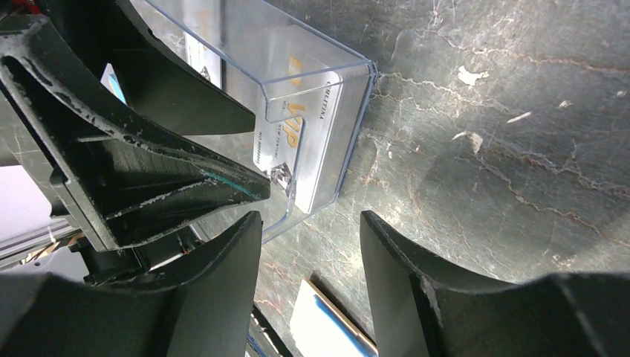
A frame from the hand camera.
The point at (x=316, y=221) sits 228mm from the camera.
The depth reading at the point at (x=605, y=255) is 106mm.
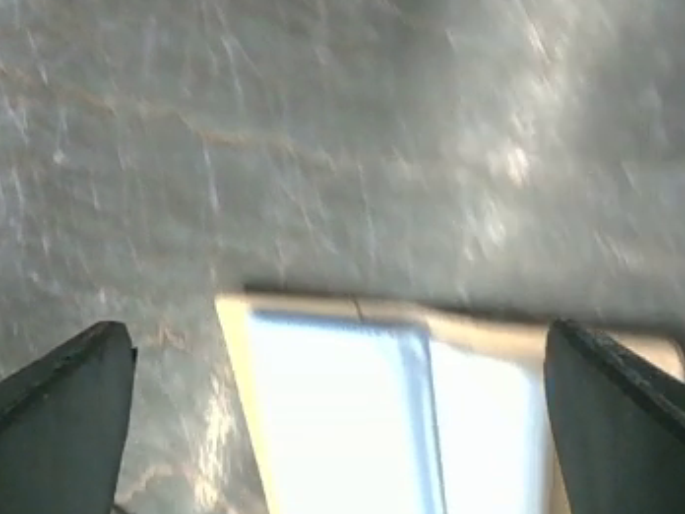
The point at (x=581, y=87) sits 212mm from the camera.
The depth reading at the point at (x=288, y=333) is 286mm.
